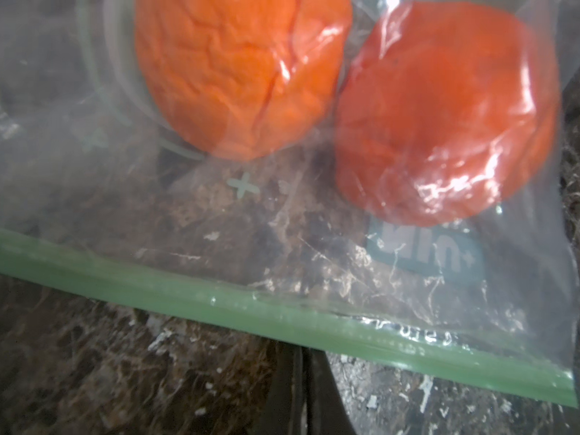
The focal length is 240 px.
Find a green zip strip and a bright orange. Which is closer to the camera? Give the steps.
Green zip strip: at (222, 304), depth: about 9.7 cm
Bright orange: at (241, 62), depth: about 6.6 cm
Depths: 6.6 < 9.7
Answer: bright orange
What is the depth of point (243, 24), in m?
0.062
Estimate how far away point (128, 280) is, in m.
0.092
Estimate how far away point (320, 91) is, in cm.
7.8
